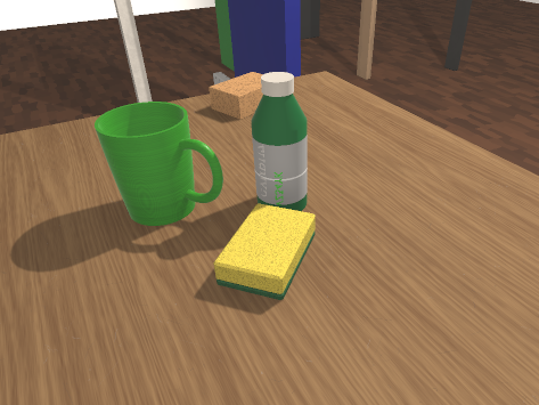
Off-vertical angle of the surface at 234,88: 89°
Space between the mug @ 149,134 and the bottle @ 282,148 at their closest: 3.7 cm
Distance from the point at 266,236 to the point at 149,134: 13.6 cm
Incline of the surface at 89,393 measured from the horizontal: 0°
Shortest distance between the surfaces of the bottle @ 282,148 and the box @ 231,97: 20.8 cm
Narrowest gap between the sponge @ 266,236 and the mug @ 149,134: 3.6 cm
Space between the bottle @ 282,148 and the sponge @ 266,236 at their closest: 1.6 cm
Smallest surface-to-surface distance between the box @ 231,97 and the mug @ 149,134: 19.9 cm
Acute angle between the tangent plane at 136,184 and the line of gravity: 5°
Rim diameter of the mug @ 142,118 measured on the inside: 7.8 cm
